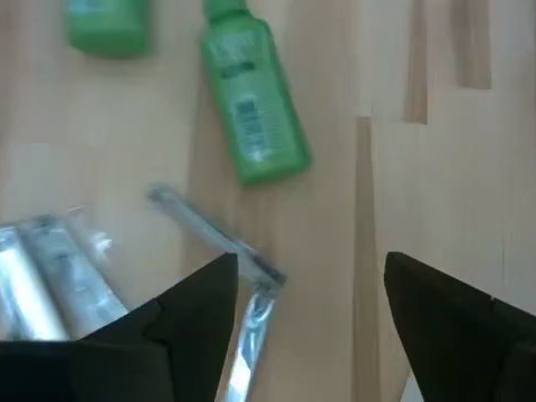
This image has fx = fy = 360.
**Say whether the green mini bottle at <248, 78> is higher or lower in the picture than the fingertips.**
Higher.

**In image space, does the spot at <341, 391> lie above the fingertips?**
No.

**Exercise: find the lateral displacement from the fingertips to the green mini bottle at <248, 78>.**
0.027 m to the left.

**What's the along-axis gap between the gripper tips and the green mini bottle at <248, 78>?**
0.086 m.

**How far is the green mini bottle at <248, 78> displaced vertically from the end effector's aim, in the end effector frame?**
0.053 m up.

